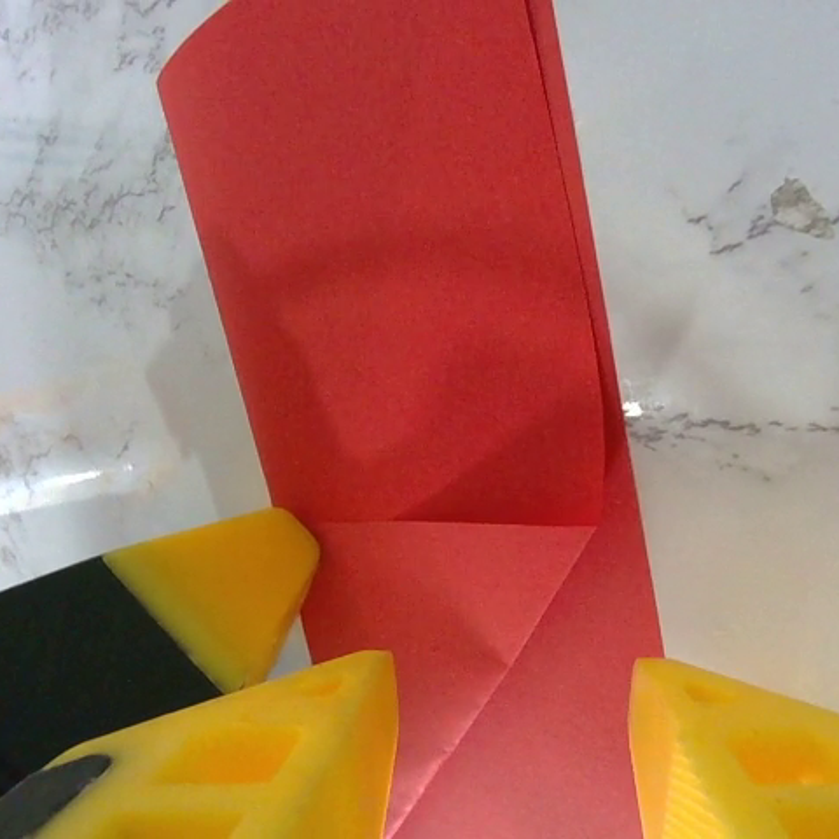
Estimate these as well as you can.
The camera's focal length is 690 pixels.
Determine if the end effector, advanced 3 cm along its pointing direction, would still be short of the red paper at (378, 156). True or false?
true
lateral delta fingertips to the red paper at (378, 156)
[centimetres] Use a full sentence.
The sideways correction needed to align the end effector with the red paper at (378, 156) is 2.4 cm left.
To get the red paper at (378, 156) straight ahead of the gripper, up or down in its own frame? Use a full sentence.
In the gripper's frame, the vertical direction toward the red paper at (378, 156) is up.
